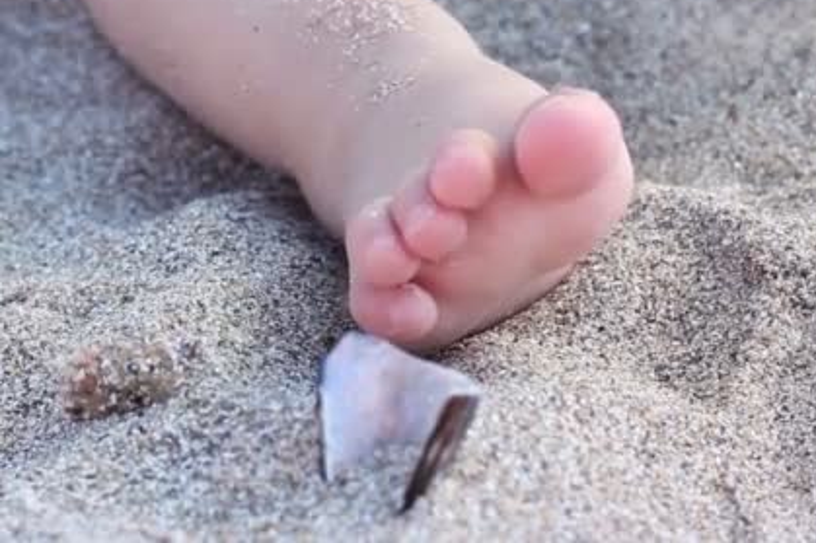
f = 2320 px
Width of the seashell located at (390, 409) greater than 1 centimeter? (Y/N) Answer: Y
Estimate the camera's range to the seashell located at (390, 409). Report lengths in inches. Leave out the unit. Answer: 15.0
